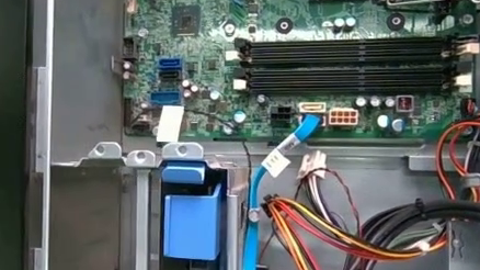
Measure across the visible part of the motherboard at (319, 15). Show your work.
Actual size ≈ 24.4 cm
Opposite edges: (125, 15), (477, 15)
Size in pixels = 477 - 125 = 352 px
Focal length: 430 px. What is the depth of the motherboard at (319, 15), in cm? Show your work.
Distance = focal length · actual size / size in pixels = 430 · 24.4 / 352 = 29.8 cm
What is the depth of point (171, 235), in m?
0.180
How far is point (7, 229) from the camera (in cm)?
17.8
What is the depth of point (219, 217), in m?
0.186
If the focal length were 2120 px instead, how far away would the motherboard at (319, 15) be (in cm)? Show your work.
Distance = focal length · actual size / size in pixels = 2120 · 24.4 / 352 = 147.0 cm
